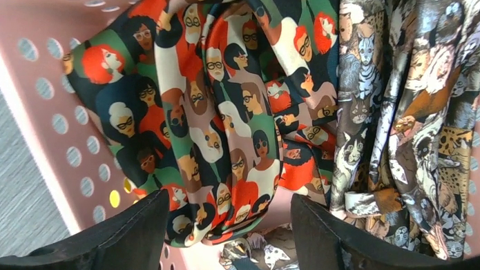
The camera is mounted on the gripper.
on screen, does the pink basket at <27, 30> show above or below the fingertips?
above

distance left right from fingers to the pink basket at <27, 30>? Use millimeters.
left by 76

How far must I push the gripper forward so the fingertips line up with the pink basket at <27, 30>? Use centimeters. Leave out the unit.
2.9

